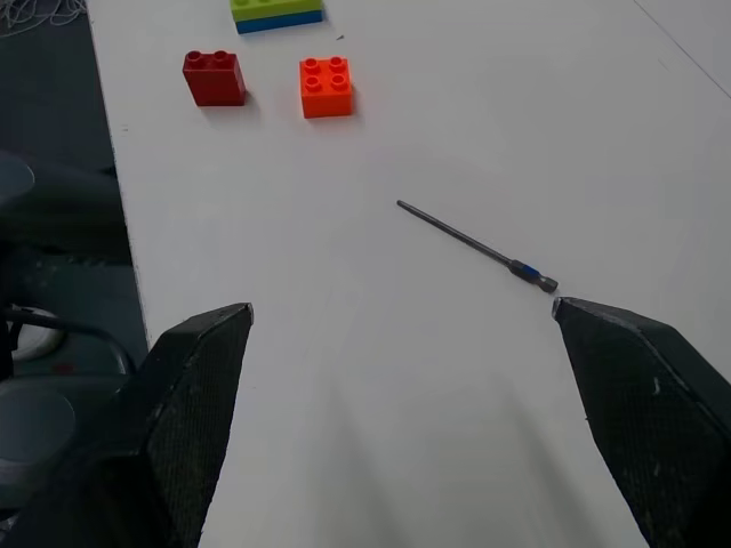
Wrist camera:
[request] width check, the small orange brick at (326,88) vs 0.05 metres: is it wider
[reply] No
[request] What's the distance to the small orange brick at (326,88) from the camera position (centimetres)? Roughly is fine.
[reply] About 27 centimetres
